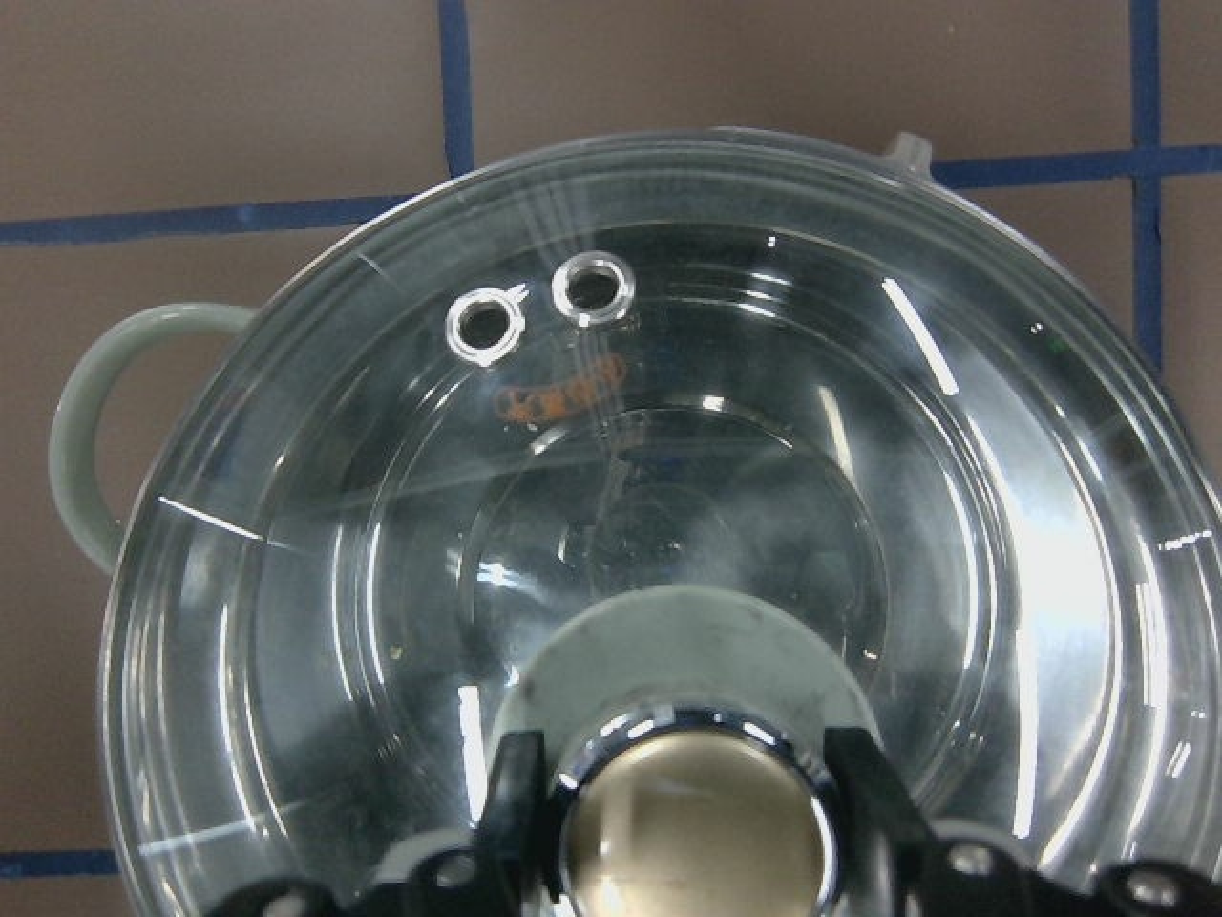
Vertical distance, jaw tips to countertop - 16.4 centimetres
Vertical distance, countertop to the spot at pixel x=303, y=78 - 0.0 centimetres
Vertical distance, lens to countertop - 32.0 centimetres
